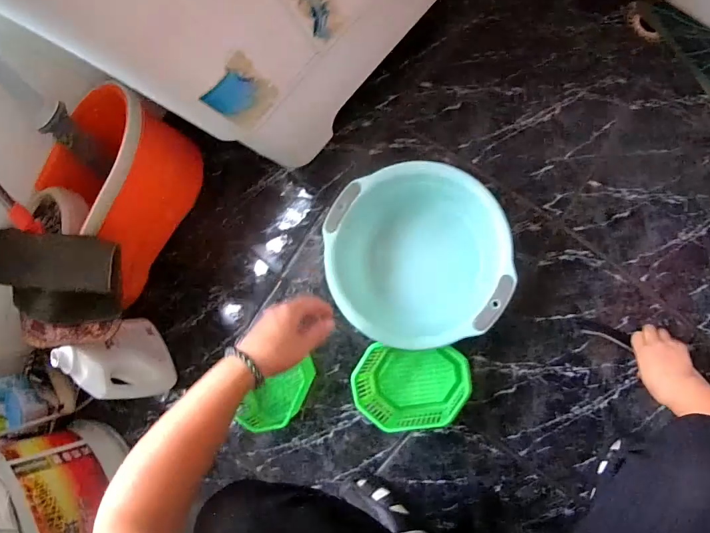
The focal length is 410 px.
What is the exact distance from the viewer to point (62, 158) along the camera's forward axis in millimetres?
697

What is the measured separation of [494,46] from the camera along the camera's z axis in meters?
0.652

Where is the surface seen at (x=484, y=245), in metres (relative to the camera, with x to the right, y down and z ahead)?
(0.171, -0.029, 0.526)

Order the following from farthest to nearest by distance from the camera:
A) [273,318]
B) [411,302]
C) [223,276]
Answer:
1. [223,276]
2. [411,302]
3. [273,318]

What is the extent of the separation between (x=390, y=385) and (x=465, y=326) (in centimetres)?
17.4

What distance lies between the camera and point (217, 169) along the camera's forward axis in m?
0.790

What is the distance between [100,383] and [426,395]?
0.557 meters

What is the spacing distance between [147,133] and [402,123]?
458mm

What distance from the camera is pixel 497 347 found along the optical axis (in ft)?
1.956

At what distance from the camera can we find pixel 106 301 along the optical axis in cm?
63.6

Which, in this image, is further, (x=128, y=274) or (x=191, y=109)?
(x=128, y=274)

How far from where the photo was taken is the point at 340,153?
0.724 m

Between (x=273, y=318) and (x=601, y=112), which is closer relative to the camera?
(x=273, y=318)

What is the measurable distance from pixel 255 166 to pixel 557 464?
2.507 ft

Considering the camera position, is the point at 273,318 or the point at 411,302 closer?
the point at 273,318

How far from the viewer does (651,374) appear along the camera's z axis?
17.43 inches

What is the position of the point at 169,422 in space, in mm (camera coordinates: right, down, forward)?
(-176, 144, 338)

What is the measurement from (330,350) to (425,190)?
1.015 ft

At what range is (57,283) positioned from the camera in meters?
0.592

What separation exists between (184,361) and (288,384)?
254 millimetres

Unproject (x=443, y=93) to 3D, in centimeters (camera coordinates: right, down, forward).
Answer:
(15.0, -30.4, 66.6)

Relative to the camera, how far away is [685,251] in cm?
50.8

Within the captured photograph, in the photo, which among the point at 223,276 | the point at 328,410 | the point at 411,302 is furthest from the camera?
the point at 223,276
